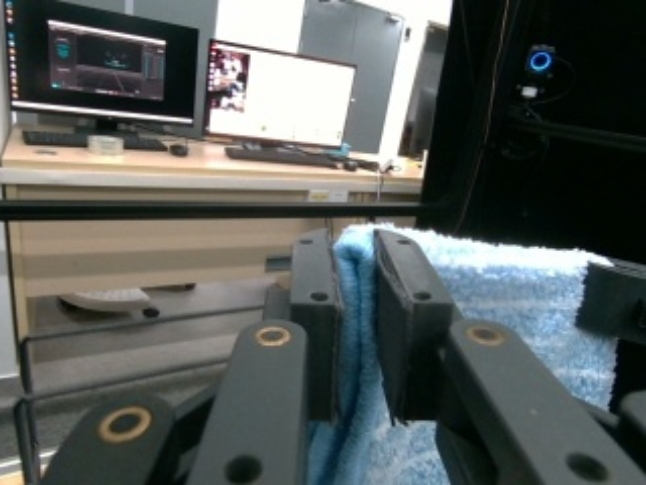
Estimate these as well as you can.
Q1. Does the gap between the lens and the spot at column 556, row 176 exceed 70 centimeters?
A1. Yep.

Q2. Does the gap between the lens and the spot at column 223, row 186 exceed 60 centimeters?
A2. Yep.

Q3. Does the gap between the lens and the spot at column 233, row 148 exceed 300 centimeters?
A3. Nope.

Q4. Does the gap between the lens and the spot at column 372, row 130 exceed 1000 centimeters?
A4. Nope.

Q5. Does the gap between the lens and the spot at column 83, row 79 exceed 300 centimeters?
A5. Nope.

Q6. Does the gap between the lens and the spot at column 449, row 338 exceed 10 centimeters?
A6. Nope.

